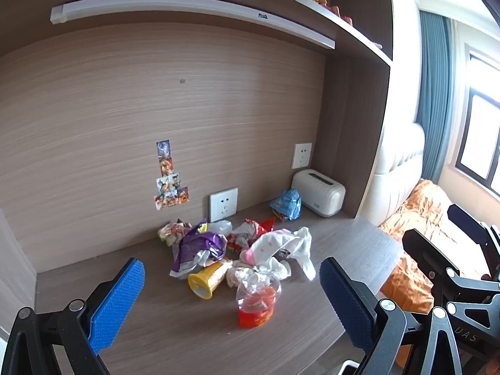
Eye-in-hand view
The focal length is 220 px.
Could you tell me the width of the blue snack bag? 0.09 meters
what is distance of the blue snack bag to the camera 0.59 meters
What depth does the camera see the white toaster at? 0.61 meters
